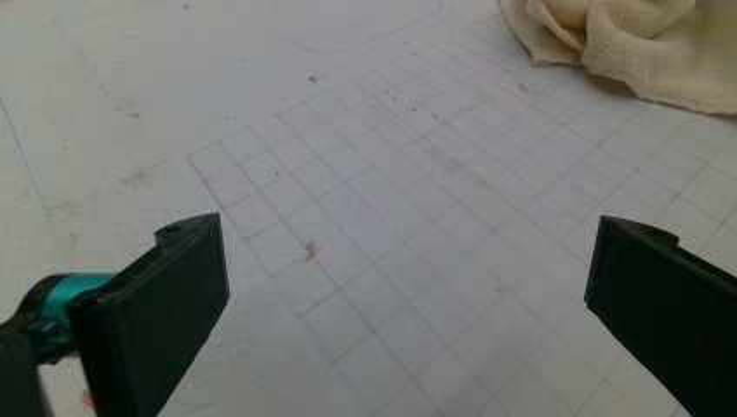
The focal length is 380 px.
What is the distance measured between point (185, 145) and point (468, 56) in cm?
20.8

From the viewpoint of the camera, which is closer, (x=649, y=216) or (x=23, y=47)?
(x=649, y=216)

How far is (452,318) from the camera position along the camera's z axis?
15.9 centimetres

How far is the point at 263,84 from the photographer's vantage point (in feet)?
0.83

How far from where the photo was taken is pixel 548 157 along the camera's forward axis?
221 millimetres

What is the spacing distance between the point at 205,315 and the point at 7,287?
142mm

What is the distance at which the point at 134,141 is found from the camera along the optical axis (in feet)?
0.71

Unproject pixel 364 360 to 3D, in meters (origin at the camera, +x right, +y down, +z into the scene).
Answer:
(-0.002, 0.059, 0.147)

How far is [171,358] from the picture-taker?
69mm

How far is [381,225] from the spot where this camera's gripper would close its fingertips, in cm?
7.4

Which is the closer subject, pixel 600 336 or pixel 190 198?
pixel 600 336

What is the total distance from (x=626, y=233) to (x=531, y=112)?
18.2 cm

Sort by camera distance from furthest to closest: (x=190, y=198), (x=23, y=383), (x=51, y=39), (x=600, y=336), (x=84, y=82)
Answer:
(x=51, y=39), (x=84, y=82), (x=190, y=198), (x=600, y=336), (x=23, y=383)

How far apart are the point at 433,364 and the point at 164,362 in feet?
0.35

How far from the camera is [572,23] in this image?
0.879 ft

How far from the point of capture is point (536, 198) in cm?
20.1

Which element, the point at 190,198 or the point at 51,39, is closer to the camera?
the point at 190,198

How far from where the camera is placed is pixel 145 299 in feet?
0.20

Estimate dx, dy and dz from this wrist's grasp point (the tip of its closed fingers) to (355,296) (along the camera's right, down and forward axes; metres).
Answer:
(-0.015, 0.031, 0.050)

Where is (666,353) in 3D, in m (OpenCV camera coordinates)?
(0.059, 0.029, 0.074)

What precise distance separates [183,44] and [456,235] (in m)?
0.25

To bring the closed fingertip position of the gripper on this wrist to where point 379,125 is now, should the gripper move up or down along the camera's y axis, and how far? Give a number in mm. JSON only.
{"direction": "up", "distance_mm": 58}

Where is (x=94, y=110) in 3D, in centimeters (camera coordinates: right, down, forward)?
(-17.1, -6.2, 23.4)

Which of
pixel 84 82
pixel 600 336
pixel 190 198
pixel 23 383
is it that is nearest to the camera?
pixel 23 383

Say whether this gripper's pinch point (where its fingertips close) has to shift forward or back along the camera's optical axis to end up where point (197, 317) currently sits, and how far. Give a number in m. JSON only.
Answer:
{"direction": "back", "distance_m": 0.034}

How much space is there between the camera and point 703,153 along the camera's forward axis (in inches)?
8.91

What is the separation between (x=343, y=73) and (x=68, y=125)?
0.17m
